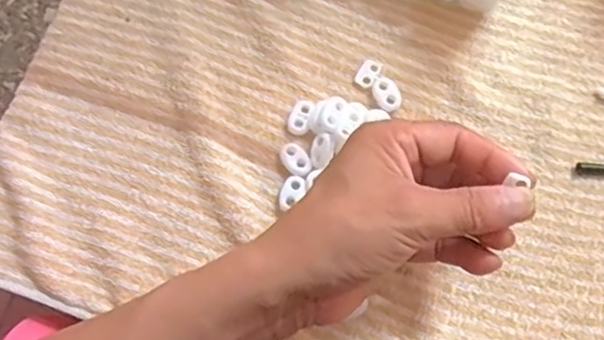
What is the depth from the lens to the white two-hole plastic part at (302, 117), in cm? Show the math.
Edges: (304, 99), (295, 135)
Actual size across the line of sight ≈ 2.2 cm
Size in pixels = √((304 - 295)² + (135 - 99)²) = 37 px
Focal length ≈ 620 px
Distance from the camera = focal length · actual size / size in pixels = 620 · 2.2 / 37 = 36.9 cm
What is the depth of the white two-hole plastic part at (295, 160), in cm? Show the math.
Edges: (282, 146), (308, 173)
Actual size across the line of sight ≈ 2.2 cm
Size in pixels = √((308 - 282)² + (173 - 146)²) = 37 px
Distance from the camera = focal length · actual size / size in pixels = 620 · 2.2 / 37 = 36.9 cm
